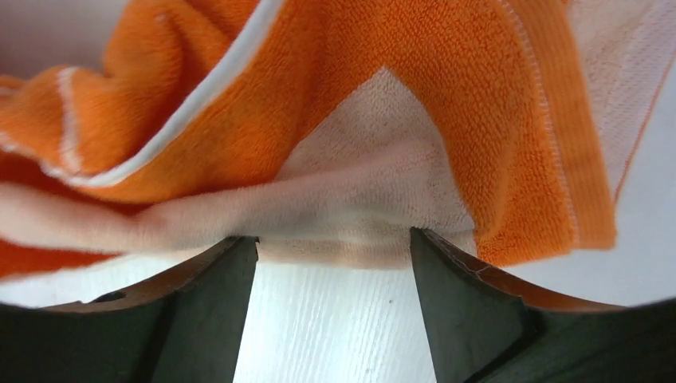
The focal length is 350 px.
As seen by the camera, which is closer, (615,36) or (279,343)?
(615,36)

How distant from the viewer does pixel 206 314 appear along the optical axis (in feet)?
0.295

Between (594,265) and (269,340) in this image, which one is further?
(269,340)

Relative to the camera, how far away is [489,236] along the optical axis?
0.500 feet

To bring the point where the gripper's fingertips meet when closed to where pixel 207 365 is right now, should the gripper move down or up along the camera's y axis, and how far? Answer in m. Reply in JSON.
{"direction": "down", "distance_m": 0.029}

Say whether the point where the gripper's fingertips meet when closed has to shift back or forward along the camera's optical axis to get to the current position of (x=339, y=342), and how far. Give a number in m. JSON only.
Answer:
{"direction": "forward", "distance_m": 0.048}

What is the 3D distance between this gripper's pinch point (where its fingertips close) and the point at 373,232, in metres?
0.019

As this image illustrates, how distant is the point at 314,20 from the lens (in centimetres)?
11.6

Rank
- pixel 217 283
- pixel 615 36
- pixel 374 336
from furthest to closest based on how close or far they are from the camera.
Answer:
pixel 374 336 → pixel 615 36 → pixel 217 283

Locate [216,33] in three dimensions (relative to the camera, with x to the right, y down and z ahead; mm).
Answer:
(-41, -55, 118)

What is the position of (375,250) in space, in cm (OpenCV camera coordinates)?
(1.9, 2.7, 16.5)

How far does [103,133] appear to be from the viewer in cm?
10.5

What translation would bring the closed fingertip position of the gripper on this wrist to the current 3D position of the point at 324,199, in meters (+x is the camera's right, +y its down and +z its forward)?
(-0.003, -0.014, -0.011)

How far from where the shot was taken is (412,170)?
140 millimetres

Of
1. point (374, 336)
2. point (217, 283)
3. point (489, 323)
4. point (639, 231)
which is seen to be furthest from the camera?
point (374, 336)

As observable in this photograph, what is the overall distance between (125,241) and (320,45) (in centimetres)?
10.5

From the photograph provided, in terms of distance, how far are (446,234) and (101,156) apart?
13.3 cm

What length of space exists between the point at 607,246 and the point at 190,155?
0.179m

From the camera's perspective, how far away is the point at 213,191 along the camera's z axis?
0.455 feet

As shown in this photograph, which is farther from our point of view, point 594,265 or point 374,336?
point 374,336

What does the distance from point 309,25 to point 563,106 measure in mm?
99

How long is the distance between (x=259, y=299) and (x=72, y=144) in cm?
12.1

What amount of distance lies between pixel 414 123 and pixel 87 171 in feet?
0.383

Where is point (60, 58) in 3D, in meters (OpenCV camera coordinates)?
(-0.122, -0.059, 0.151)

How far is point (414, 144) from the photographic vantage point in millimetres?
141

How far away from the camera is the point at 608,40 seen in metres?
0.127

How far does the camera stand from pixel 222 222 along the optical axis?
0.134 meters
